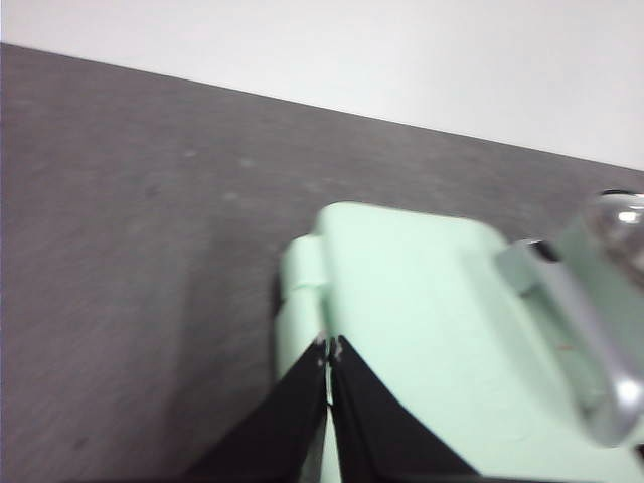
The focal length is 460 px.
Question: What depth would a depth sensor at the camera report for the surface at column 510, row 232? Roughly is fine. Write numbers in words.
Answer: fifty-eight centimetres

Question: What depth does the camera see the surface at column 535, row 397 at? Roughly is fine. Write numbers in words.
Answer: twenty-seven centimetres

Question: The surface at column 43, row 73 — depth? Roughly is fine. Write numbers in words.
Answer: fifty-five centimetres

